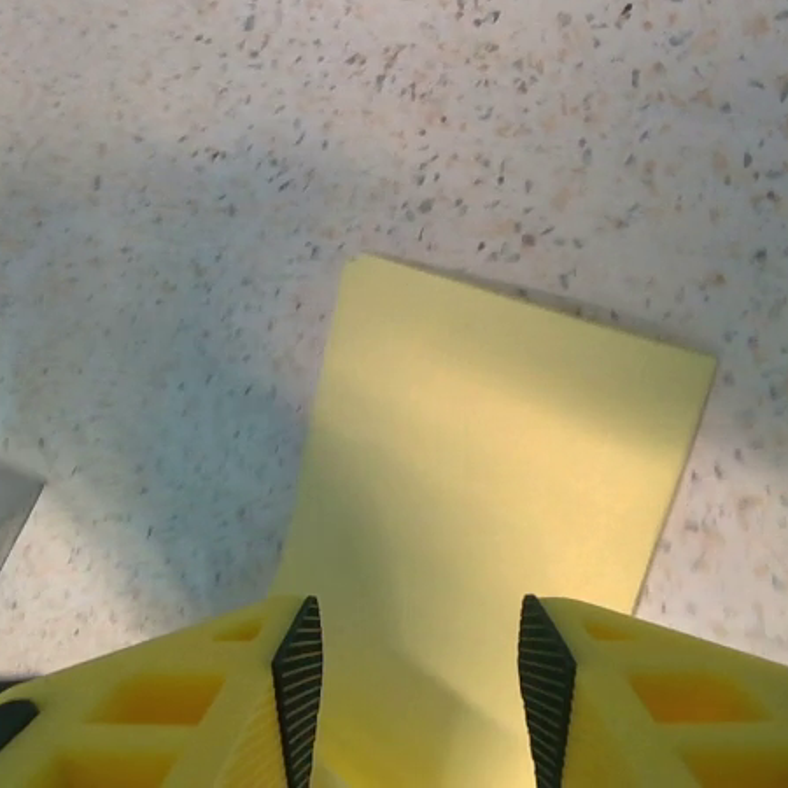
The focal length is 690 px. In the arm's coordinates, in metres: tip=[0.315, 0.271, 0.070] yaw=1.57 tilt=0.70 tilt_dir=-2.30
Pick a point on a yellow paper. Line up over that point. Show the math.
Yellow paper: at (499, 442)
Going straight down, the gripper lands at: (582, 526)
Gap right in the picture: about -0.020 m
Gap up in the picture: about 0.018 m
Picture right, in the arm's axes = (cos(yaw), sin(yaw)) = (cos(1.57), sin(1.57)) = (0.001, 1.000)
Picture up, in the arm's axes = (-sin(yaw), cos(yaw)) = (-1.000, 0.001)
Move = gap right * picture right + gap up * picture up = -0.020 * (0.001, 1.000) + 0.018 * (-1.000, 0.001) = (-0.018, -0.020) m
Target = tip + move = (0.315, 0.271) + (-0.018, -0.020) = (0.297, 0.251) m
Length of the move = sqrt((-0.018)^2 + (-0.020)^2) = 0.027 m
Lined up before moving (within 0.02 m)? 0.027 >= 0.02, so no
